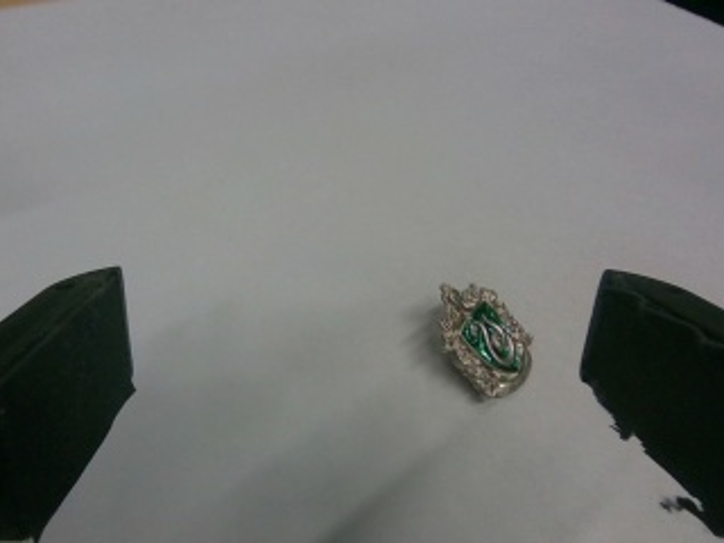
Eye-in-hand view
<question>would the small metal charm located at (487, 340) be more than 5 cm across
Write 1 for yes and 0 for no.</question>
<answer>0</answer>
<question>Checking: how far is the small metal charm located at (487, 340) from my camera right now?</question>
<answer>Around 155 mm.</answer>
